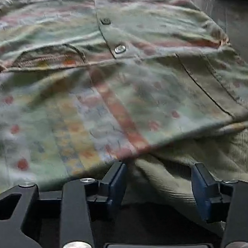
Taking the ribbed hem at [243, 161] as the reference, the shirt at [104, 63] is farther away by 4.8 centimeters.
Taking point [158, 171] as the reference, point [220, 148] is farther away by 3.8 centimeters.
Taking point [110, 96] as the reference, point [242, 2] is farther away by 30.1 centimeters.
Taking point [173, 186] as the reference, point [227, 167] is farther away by 3.4 centimeters.
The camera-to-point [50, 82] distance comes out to 23.7 centimeters.
